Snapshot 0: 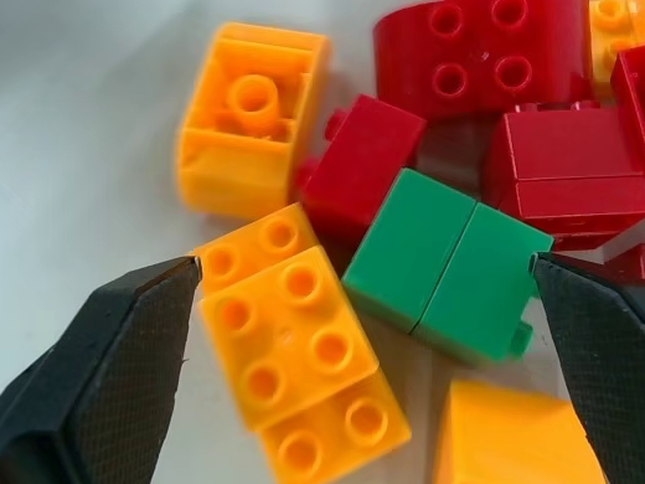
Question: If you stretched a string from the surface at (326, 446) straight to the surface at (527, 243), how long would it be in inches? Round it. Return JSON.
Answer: {"estimate_in": 2}

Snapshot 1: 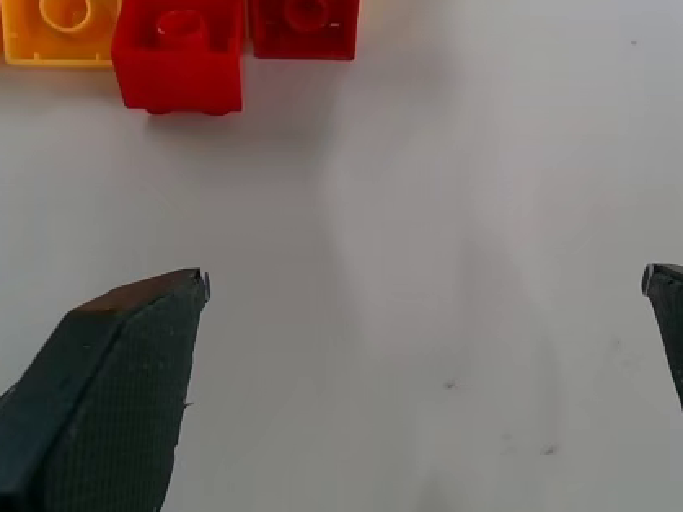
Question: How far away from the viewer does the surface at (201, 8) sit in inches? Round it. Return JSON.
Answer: {"estimate_in": 7}

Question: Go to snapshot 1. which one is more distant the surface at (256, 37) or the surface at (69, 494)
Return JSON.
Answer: {"estimate": "surface at (256, 37)"}

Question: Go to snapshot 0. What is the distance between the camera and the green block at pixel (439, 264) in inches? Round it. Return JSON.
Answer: {"estimate_in": 4}

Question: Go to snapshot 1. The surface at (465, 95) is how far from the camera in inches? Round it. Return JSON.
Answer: {"estimate_in": 7}

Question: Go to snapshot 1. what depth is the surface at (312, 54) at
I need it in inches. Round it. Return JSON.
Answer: {"estimate_in": 7}

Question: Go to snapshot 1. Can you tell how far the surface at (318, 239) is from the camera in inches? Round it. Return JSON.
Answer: {"estimate_in": 7}

